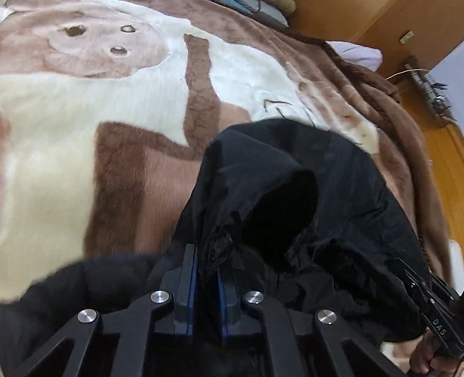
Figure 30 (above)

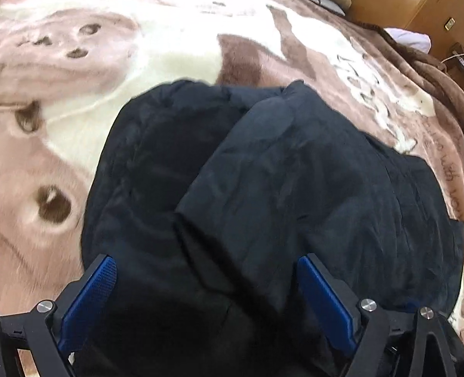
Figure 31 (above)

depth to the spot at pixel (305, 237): 13.2 centimetres
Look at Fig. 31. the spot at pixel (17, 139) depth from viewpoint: 15.7 centimetres
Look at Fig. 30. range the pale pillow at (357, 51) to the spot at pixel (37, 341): 119.6 centimetres
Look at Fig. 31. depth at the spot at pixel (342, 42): 55.9 centimetres
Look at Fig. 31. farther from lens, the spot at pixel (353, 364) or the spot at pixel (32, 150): The spot at pixel (32, 150)
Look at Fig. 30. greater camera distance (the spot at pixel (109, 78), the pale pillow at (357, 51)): The pale pillow at (357, 51)
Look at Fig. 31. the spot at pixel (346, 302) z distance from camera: 7.6 centimetres
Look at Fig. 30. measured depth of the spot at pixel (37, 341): 10.1 centimetres
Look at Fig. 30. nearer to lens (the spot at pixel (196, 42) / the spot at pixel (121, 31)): The spot at pixel (121, 31)
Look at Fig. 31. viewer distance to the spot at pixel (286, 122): 15.8 centimetres
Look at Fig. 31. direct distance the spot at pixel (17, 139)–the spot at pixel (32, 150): 2.8 centimetres
